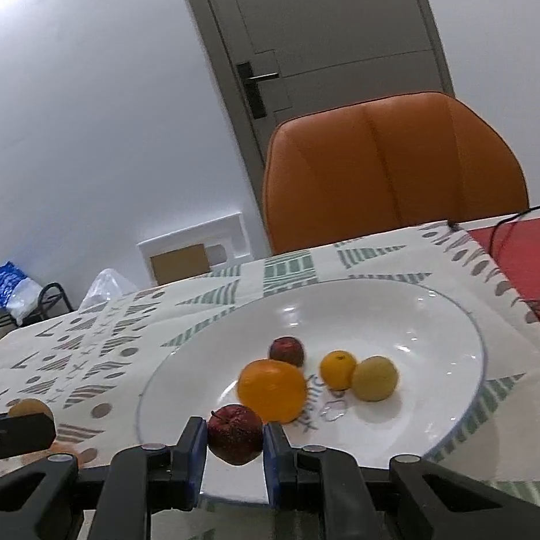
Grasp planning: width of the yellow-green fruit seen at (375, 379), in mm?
28 mm

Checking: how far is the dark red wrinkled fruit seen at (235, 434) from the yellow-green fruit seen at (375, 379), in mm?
136 mm

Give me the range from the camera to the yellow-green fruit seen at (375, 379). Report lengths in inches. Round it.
9 in

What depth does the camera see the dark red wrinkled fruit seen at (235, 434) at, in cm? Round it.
13 cm

